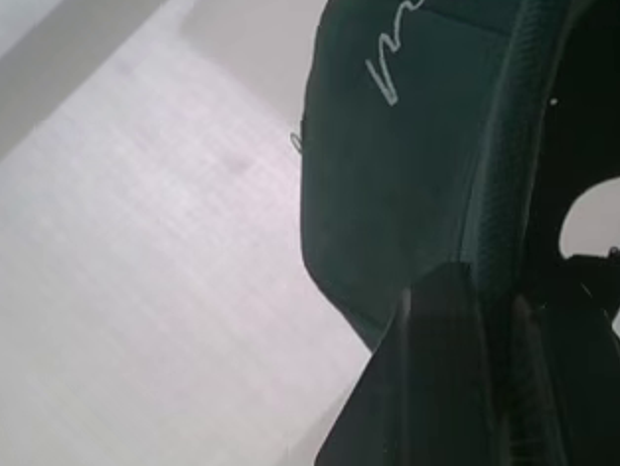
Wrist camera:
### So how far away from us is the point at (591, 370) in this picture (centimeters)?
about 7.2cm

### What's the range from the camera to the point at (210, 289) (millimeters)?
about 612mm

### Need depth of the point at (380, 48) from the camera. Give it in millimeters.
about 169mm

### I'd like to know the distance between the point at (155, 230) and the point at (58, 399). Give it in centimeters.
about 14.8cm

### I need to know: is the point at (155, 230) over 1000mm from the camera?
no

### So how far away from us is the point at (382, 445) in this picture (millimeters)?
about 69mm

